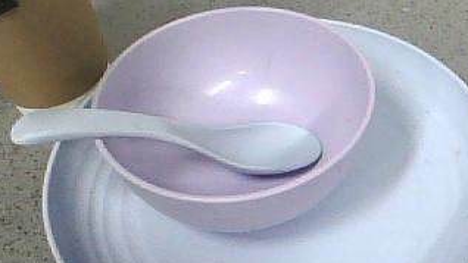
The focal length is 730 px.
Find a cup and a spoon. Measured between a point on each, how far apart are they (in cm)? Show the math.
Cup: at (43, 50), depth: about 36.9 cm
Spoon: at (268, 146), depth: about 38.5 cm
Gap in the image plane: about 12.2 cm
Depth gap = 38.5 - 36.9 = 1.6 cm
Distance = sqrt(gap in the image plane^2 + depth gap^2) = sqrt(12.2^2 + 1.6^2) = 12.3 cm
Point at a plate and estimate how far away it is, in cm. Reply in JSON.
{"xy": [409, 222], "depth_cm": 35.9}
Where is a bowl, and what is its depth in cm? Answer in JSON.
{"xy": [228, 65], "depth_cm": 40.1}
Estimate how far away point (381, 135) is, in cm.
39.5
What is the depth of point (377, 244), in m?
0.351
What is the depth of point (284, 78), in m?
0.400
